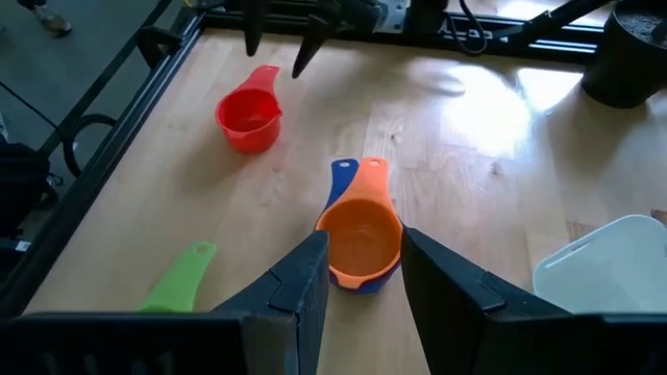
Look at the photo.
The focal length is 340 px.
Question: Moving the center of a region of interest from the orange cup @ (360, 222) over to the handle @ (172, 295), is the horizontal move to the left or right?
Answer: left

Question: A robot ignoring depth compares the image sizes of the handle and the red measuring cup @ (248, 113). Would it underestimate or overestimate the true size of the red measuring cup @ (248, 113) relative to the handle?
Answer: underestimate

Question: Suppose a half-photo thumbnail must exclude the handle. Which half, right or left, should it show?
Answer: right

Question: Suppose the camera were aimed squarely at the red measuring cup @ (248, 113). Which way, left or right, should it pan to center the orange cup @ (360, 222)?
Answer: right

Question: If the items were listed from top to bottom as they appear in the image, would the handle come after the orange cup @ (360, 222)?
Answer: yes

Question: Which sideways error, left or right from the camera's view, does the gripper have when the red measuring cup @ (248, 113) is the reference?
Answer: right

